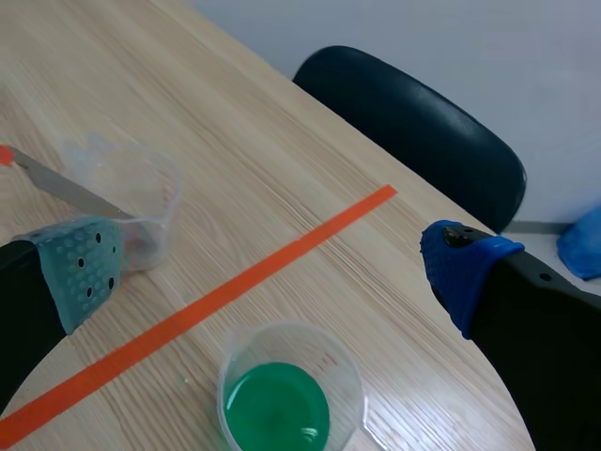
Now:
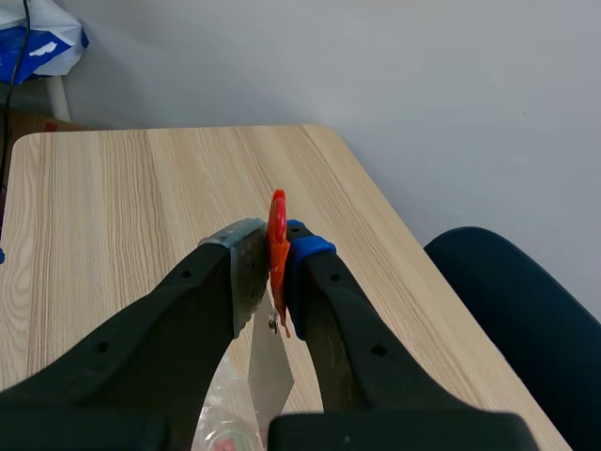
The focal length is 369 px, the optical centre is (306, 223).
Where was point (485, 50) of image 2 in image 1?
out of view
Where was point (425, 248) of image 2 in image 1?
[293, 80]
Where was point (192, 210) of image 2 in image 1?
[33, 71]
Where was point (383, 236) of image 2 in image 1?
[250, 74]
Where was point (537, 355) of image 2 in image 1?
[401, 135]
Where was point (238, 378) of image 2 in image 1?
[129, 189]
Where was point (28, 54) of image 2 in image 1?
out of view
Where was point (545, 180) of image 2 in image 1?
[388, 20]
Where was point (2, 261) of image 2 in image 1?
out of view
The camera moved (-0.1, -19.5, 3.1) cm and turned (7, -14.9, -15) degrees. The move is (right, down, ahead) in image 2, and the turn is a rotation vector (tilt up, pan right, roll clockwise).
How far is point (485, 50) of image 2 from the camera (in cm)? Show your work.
Match in image 1: out of view, so can't triangulate
Depth by eye ≈ 66.0 cm
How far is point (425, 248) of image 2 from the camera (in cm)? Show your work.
Match in image 1: (293, 80)
Lens distortion: small
Without the rotation = (293, 80) rotated by (-7, 14.9, 15) degrees = (420, 139)
Disparity in y = 139 - 248 = -109 px
Pixels from centre = 139 - 223 = -84 px
Depth = (focal length · move down - pixels from centre · move ahead) / disparity = (369 · (-19.5) - (-84) · 3.1) / (-109) = (-7195.5 - (-260.4)) / (-109) = -6935.1 / (-109) = 63.6 cm
